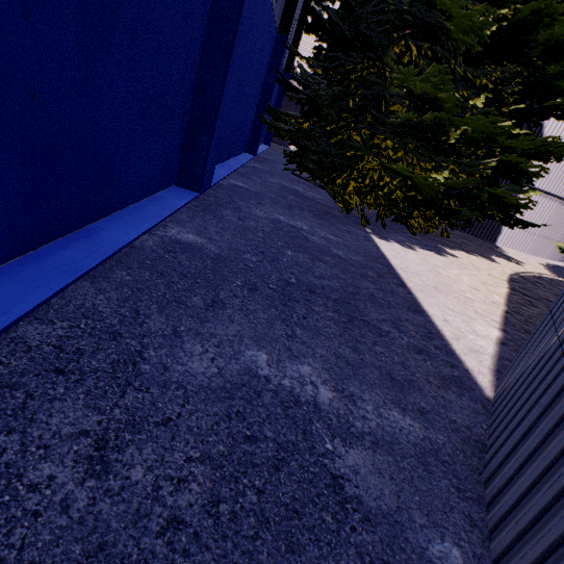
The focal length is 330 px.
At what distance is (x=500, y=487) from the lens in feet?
6.96

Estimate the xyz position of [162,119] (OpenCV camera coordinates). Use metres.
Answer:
(-1.75, -2.40, 4.80)

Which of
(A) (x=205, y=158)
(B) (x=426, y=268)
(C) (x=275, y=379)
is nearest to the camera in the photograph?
(C) (x=275, y=379)

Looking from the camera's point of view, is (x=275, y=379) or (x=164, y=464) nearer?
(x=164, y=464)

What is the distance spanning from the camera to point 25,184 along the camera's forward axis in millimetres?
2614

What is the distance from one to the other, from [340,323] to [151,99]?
3708 millimetres

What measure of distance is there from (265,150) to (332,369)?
798 inches

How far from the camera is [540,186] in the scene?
1414 cm

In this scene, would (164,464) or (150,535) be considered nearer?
(150,535)

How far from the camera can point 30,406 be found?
1.82m

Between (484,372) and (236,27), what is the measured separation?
20.4 feet

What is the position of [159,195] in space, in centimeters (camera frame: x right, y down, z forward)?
(-206, -147, 557)

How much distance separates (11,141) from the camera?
2.34 metres

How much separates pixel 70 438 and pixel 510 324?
6.21 metres

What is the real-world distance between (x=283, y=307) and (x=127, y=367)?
1.74 m

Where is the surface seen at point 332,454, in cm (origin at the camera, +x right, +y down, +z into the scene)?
(32, 108, 216)

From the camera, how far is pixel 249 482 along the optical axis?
6.02ft

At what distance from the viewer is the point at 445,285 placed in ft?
20.9

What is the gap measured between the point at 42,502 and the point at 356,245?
20.7 ft

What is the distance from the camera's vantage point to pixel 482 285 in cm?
731

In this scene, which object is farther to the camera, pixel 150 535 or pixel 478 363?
pixel 478 363

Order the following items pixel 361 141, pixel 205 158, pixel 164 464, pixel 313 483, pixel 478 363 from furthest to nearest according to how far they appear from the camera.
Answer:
pixel 361 141 → pixel 205 158 → pixel 478 363 → pixel 313 483 → pixel 164 464

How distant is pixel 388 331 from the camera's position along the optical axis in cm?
390
